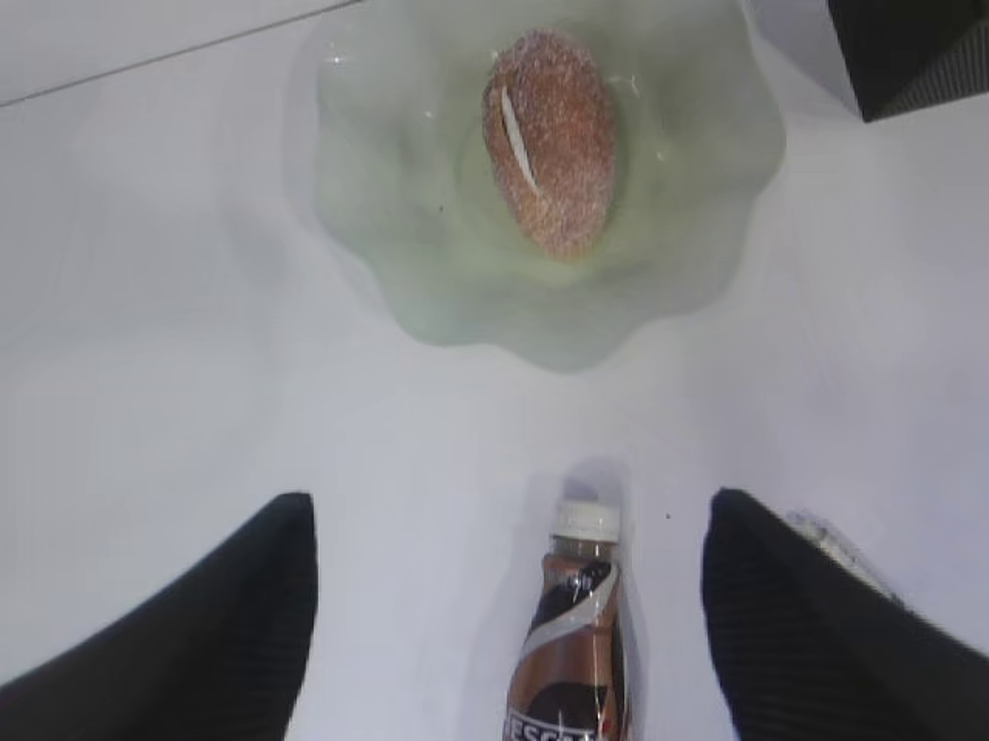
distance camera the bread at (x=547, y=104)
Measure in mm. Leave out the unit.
339
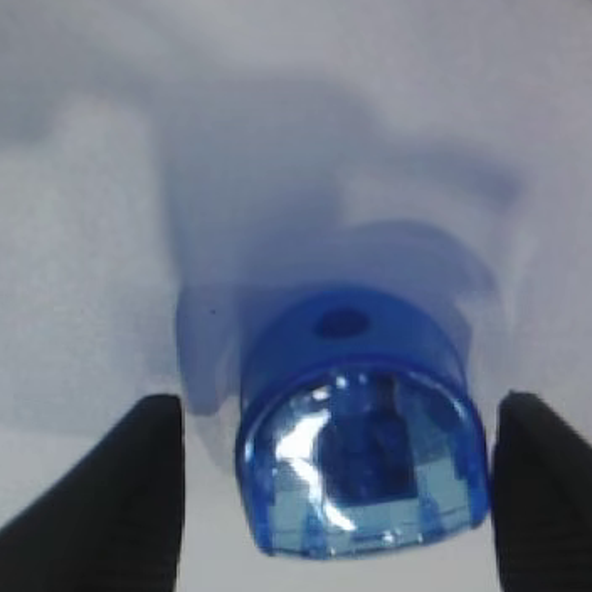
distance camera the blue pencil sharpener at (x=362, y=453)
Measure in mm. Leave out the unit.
115
